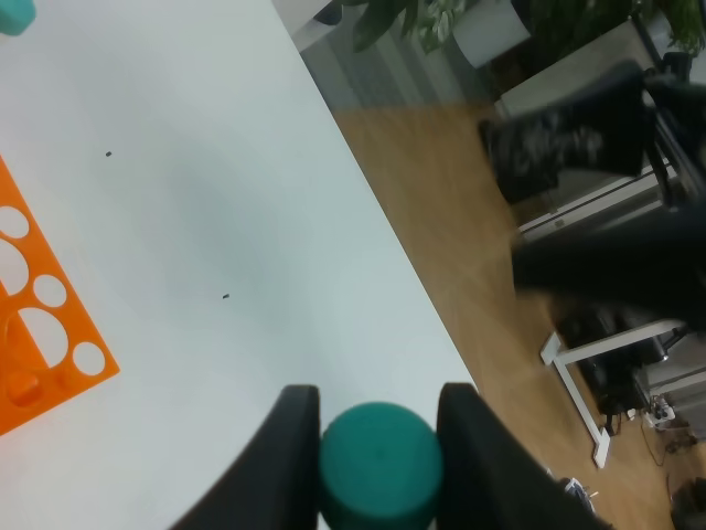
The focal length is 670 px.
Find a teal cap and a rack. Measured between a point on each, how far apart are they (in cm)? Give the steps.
Teal cap: pixel (381, 465), depth ≈ 10.4 cm
Rack: pixel (44, 332), depth ≈ 33.9 cm
Gap in the image plane ≈ 16.1 cm
Depth gap = 33.9 − 10.4 = 23.5 cm
Total distance = √(gap in the image plane² + depth gap²) = √(16.1² + 23.5²) = 28.5 cm
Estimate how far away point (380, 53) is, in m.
2.58
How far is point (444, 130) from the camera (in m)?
2.79
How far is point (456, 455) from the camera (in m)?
0.10
